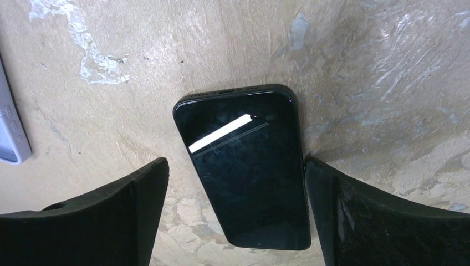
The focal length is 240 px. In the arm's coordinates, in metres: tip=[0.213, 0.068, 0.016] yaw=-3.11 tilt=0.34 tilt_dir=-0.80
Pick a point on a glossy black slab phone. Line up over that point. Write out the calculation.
Glossy black slab phone: at (244, 177)
Spot straight below the gripper: (237, 161)
Offset right in the picture ≈ 0.005 m
Offset up in the picture ≈ -0.013 m
Picture right, in the arm's axes = (cos(yaw), sin(yaw)) = (cos(-3.11), sin(-3.11)) = (-1.000, -0.032)
Picture up, in the arm's axes = (-sin(yaw), cos(yaw)) = (0.032, -1.000)
Move = offset right × picture right + offset up × picture up = 0.005 × (-1.000, -0.032) + (-0.013) × (0.032, -1.000) = (-0.005, 0.013) m
Target = tip + move = (0.213, 0.068) + (-0.005, 0.013) = (0.208, 0.081) m
Length of the move = √((-0.005)² + 0.013²) = 0.014 m
Lined up already (within 0.02 m)? 0.014 < 0.02, so yes
